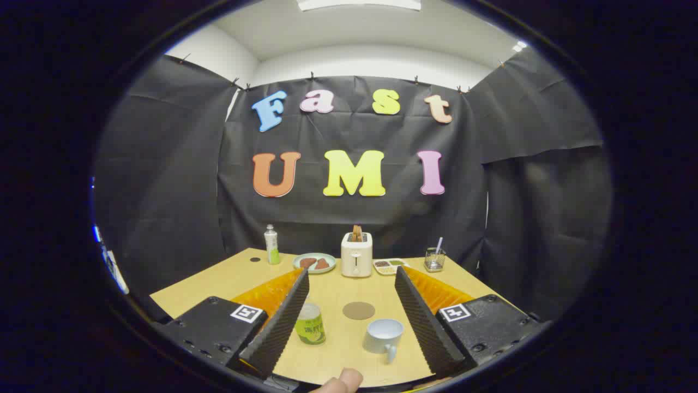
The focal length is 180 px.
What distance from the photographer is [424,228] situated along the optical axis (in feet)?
3.07

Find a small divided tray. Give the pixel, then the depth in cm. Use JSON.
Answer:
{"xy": [389, 266], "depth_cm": 70.2}

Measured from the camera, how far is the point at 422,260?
2.544 ft

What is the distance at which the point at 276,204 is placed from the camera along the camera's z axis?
91.3 centimetres

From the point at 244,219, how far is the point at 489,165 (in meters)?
1.58

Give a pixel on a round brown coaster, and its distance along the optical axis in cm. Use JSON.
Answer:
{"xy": [358, 310], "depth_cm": 40.6}

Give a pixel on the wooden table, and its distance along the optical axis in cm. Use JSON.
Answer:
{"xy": [218, 280], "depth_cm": 42.7}

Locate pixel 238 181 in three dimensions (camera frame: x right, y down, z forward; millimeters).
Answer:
(-698, -127, 891)

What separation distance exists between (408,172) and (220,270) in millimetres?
1099

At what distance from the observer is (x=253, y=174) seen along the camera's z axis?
3.049 ft

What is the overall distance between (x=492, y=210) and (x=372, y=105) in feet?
3.59

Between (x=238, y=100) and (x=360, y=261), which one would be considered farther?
(x=238, y=100)

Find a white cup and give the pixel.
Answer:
(383, 335)

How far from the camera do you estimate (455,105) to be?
0.97m

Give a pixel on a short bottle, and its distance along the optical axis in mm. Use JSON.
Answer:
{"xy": [310, 323], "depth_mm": 225}

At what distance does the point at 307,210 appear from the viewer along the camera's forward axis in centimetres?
92.4

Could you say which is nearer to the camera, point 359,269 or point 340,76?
point 359,269

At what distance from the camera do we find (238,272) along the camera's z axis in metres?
0.54

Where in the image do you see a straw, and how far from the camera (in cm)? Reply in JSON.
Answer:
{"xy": [439, 243], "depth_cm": 71.8}

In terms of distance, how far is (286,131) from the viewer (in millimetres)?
951

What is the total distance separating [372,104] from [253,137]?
0.81 meters

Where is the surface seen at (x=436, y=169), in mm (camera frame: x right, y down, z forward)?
(488, -206, 946)

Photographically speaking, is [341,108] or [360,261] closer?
[360,261]
